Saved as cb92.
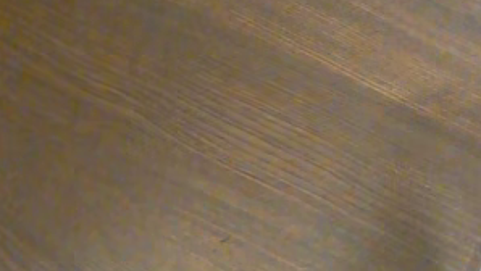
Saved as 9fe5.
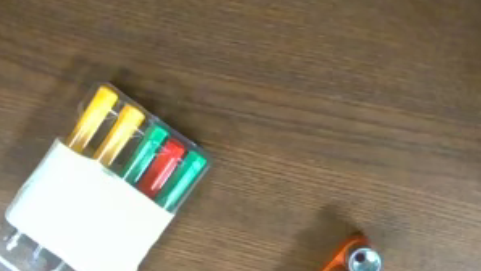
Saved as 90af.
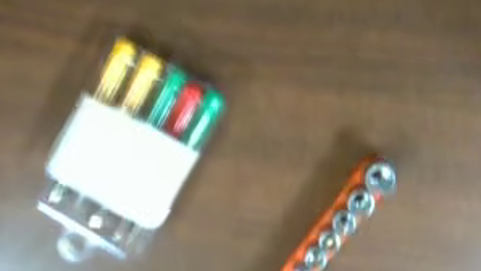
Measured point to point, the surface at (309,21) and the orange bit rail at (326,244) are 12 centimetres apart.
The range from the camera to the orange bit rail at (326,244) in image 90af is 29 centimetres.
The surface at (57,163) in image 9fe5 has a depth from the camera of 25 centimetres.
